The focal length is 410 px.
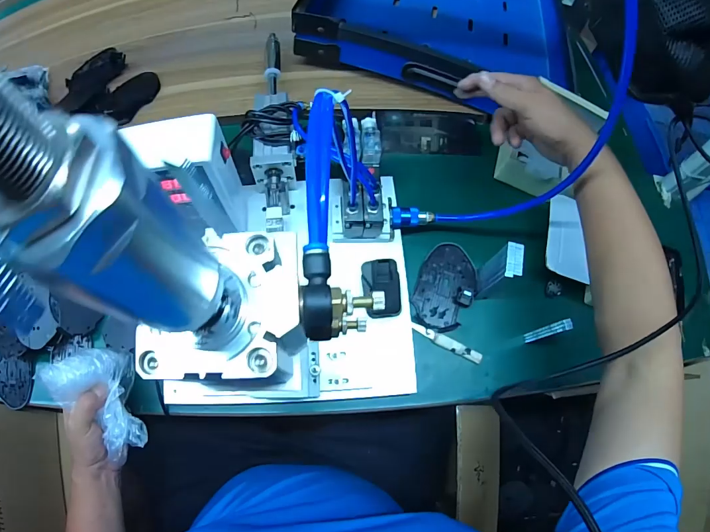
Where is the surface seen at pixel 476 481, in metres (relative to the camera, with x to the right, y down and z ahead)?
(0.185, 0.309, 0.517)

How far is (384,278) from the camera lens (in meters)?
0.46

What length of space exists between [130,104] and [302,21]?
308 mm

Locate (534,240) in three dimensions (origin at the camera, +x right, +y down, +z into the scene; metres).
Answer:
(0.248, -0.038, 0.526)

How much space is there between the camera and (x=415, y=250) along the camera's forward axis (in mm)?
530

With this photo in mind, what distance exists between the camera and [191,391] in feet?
1.45

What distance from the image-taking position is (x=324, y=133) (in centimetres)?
19.7

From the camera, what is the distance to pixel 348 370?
450 mm

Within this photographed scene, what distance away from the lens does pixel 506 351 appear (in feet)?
1.64

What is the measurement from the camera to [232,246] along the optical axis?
0.17 m

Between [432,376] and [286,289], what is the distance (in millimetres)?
378

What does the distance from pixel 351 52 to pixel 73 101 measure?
1.565 ft

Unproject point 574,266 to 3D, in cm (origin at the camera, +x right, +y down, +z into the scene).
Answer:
(28.4, -0.4, 47.2)

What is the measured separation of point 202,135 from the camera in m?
0.34

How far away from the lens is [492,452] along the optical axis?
0.58 metres
